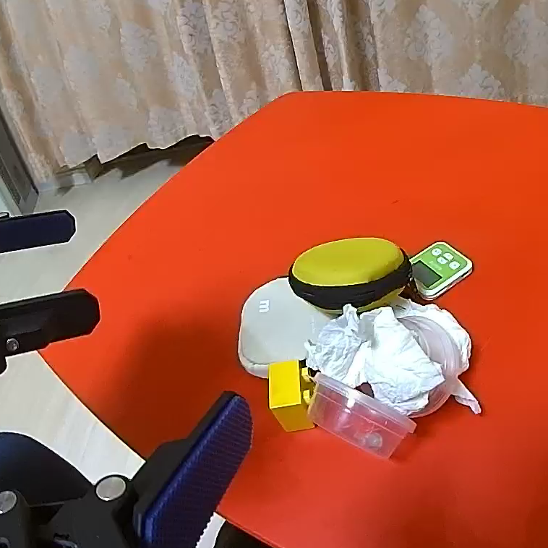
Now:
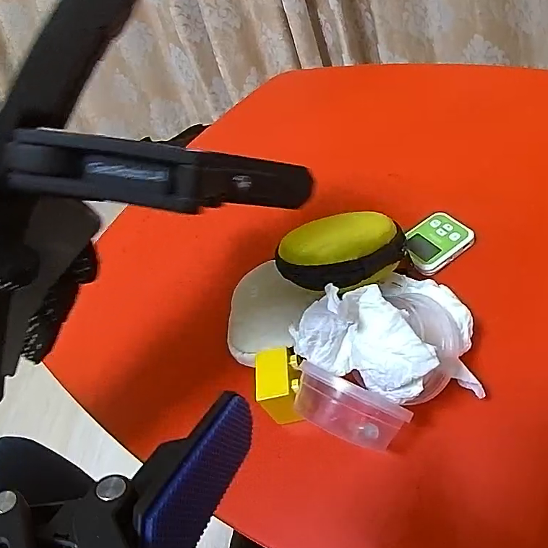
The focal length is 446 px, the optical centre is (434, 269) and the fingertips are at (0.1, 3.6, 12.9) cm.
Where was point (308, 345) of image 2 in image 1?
[323, 359]
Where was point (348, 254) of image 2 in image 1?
[360, 278]
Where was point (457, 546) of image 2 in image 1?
[454, 547]
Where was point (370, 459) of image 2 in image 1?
[374, 465]
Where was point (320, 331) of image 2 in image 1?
[336, 346]
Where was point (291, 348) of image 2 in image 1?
[303, 361]
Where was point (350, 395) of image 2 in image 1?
[362, 405]
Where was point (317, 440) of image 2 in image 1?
[325, 446]
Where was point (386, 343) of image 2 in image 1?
[398, 359]
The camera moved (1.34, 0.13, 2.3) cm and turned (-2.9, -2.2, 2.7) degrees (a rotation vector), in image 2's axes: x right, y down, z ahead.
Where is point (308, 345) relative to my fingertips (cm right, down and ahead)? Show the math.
Same point in image 1: (323, 359)
Lens distortion: small
Corrected for the turn = (323, 359) rotated by (2.9, 2.2, -2.7) degrees = (346, 340)
Disparity in x = 346 - 308 = 38 px
Pixels from centre = 346 - 434 = -88 px
Depth = (focal length * move right - pixels from centre * move ahead) / disparity = (446 * 1.34 - (-88) * 2.3) / 38 = (597.64 - (-202.4)) / 38 = 800.04 / 38 = 21.1 cm
Right of the camera: about -6.2 cm
Down from the camera: about 3.7 cm
Offset = (right, down, depth) - fingertips = (-6.2, 3.7, 21.1) - (0.1, 3.6, 12.9) = (-6.3, 0.1, 8.2) cm
Would the fingertips close on that exact spot? no
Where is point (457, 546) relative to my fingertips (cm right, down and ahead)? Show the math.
Same point in image 1: (454, 547)
Lens distortion: large, but it has little effect on this depth
Corrected for the turn = (454, 547) rotated by (2.9, 2.2, -2.7) degrees = (483, 516)
Disparity in y = 516 - 546 = -30 px
Pixels from centre = 516 - 269 = 247 px
Depth = (focal length * move down - pixels from centre * move ahead) / disparity = (446 * 0.13 - 247 * 2.3) / (-30) = (57.98 - 568.1) / (-30) = -510.12 / (-30) = 17.0 cm
Right of the camera: about 1.0 cm
Down from the camera: about 12.3 cm
Offset = (right, down, depth) - fingertips = (1.0, 12.3, 17.0) - (0.1, 3.6, 12.9) = (0.9, 8.7, 4.1) cm
Would the fingertips close on that exact spot? no
